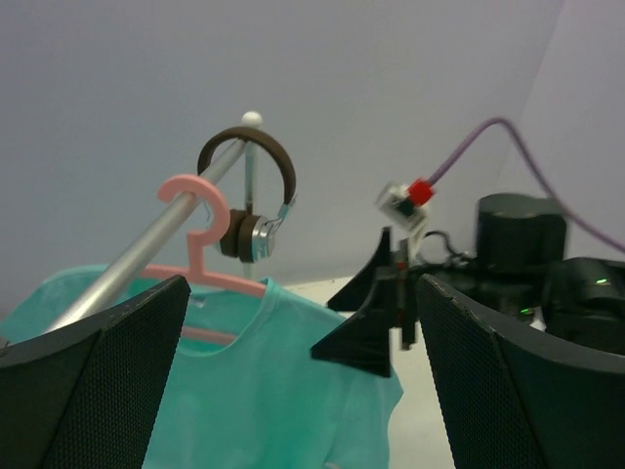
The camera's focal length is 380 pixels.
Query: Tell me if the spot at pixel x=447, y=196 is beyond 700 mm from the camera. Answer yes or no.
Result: yes
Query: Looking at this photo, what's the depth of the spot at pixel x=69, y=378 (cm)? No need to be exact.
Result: 8 cm
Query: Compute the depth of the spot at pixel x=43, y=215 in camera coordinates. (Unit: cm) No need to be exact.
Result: 68 cm
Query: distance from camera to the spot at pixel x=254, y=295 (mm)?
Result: 429 mm
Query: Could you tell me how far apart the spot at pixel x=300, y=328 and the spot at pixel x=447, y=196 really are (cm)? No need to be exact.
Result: 75 cm
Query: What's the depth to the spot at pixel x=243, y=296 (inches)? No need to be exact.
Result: 17 in
